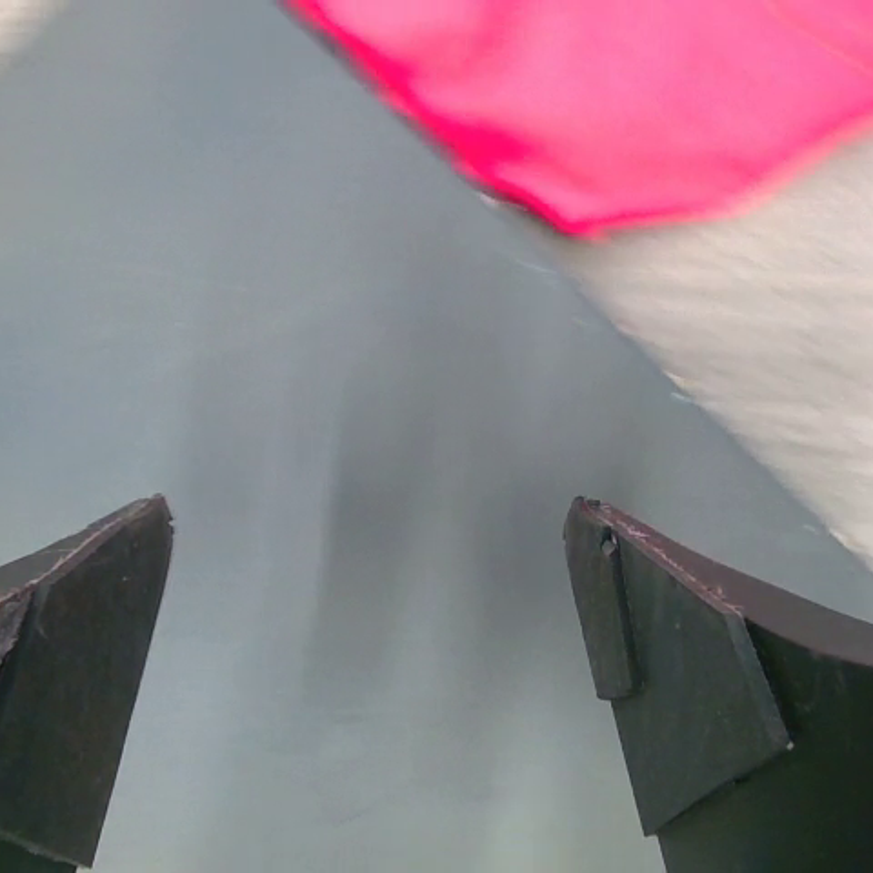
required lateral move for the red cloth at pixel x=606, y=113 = right
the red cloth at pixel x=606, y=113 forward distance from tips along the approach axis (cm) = 17.1
